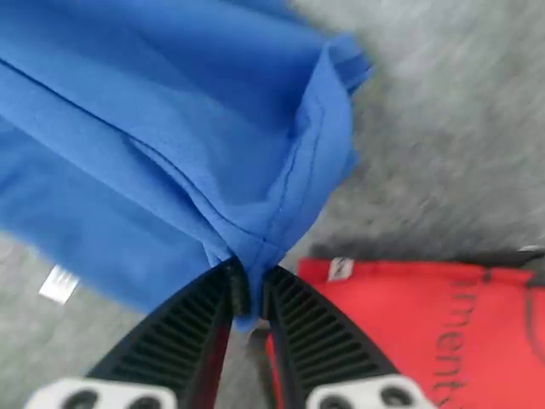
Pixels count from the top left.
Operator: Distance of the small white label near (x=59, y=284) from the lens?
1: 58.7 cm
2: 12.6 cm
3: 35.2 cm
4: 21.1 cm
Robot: 4
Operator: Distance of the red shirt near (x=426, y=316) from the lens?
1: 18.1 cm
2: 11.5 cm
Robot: 1
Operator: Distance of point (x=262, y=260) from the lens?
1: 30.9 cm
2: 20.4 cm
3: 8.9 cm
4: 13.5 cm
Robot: 4
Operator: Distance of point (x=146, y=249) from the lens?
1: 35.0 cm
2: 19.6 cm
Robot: 2
